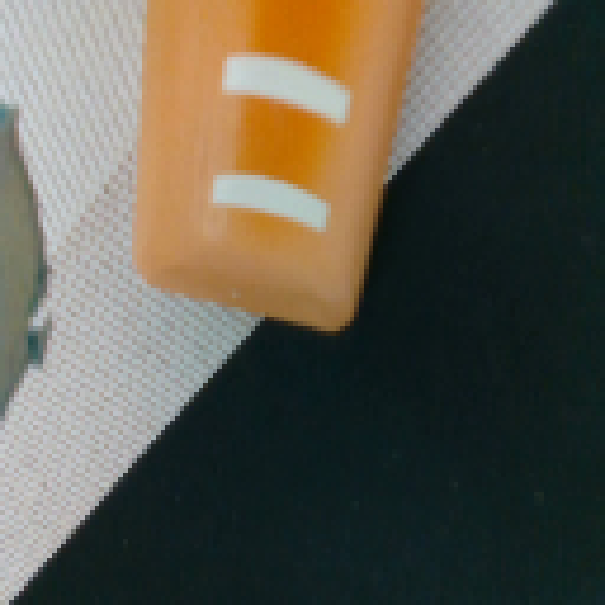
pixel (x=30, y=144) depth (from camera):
13.7 centimetres
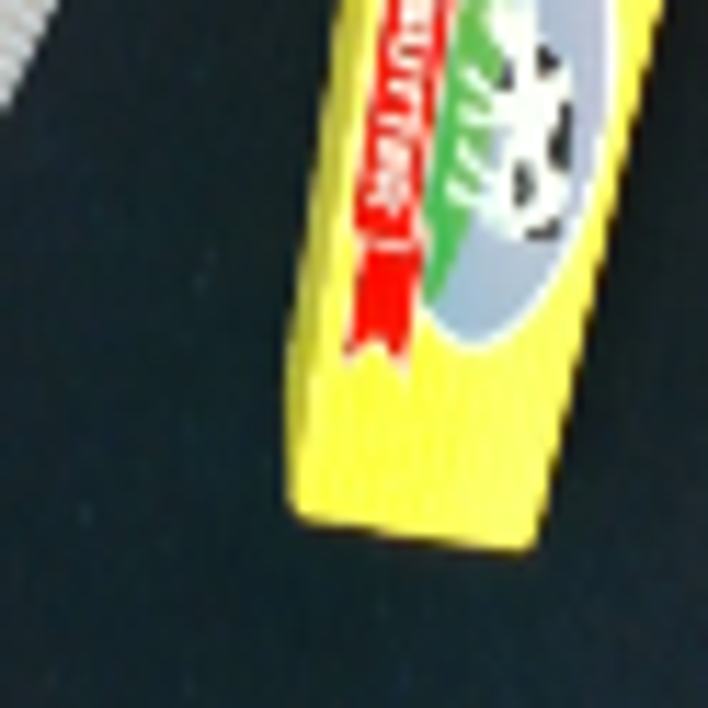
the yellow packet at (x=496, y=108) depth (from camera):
17.1 centimetres
